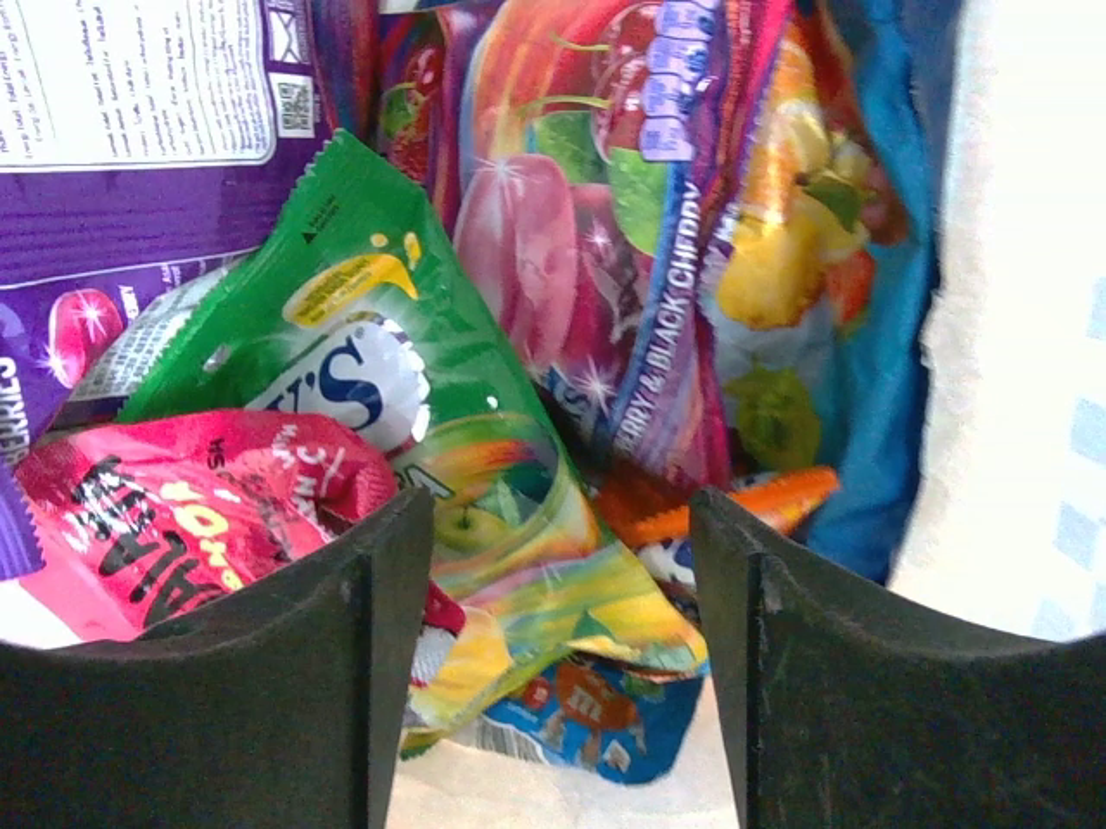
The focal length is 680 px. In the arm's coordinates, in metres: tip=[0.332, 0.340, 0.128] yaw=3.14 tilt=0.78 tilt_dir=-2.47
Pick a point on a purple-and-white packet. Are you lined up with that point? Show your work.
Purple-and-white packet: at (163, 125)
Going straight down, the gripper lands at: (541, 483)
Offset right in the image ≈ -0.055 m
Offset up in the image ≈ 0.076 m
Image right, in the arm's axes = (cos(yaw), sin(yaw)) = (cos(3.14), sin(3.14)) = (-1.000, 0.002)
Image up, in the arm's axes = (-sin(yaw), cos(yaw)) = (-0.002, -1.000)
Move = offset right · image right + offset up · image up = -0.055 · (-1.000, 0.002) + 0.076 · (-0.002, -1.000) = (0.055, -0.076) m
New position = tip + move = (0.332, 0.340) + (0.055, -0.076) = (0.387, 0.264) m
Length of the move = √(0.055² + (-0.076)²) = 0.094 m
Lined up (within 0.02 m)? 0.094 ≥ 0.02, so no
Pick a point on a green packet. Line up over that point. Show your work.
Green packet: at (351, 320)
Going straight down, the gripper lands at: (541, 483)
Offset right in the image ≈ -0.027 m
Offset up in the image ≈ 0.036 m
Image right, in the arm's axes = (cos(yaw), sin(yaw)) = (cos(3.14), sin(3.14)) = (-1.000, 0.002)
Image up, in the arm's axes = (-sin(yaw), cos(yaw)) = (-0.002, -1.000)
Move = offset right · image right + offset up · image up = -0.027 · (-1.000, 0.002) + 0.036 · (-0.002, -1.000) = (0.027, -0.036) m
New position = tip + move = (0.332, 0.340) + (0.027, -0.036) = (0.359, 0.304) m
Length of the move = √(0.027² + (-0.036)²) = 0.045 m
Already lined up (within 0.02 m)? 0.045 ≥ 0.02, so no
